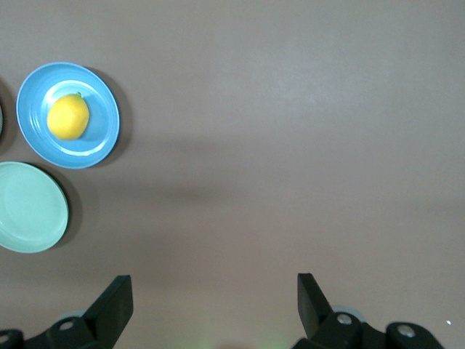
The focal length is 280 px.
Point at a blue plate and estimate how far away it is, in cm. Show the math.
Location: (54, 80)
Edge pixels: (28, 75), (107, 154)
Size in the image = √((107 − 28)² + (154 − 75)²) = 112 px
Physical size ≈ 20.0 cm
Depth = focal length × physical size ÷ size in the image = 280 × 20.0 ÷ 112 = 50.0 cm
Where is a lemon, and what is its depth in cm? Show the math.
Location: (68, 114)
Edge pixels: (63, 96), (72, 139)
Size in the image = √((72 − 63)² + (139 − 96)²) = 44 px
Physical size ≈ 7.7 cm
Depth = focal length × physical size ÷ size in the image = 280 × 7.7 ÷ 44 = 49.0 cm
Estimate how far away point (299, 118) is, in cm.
54.3
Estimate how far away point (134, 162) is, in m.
0.577
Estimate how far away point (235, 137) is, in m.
0.557
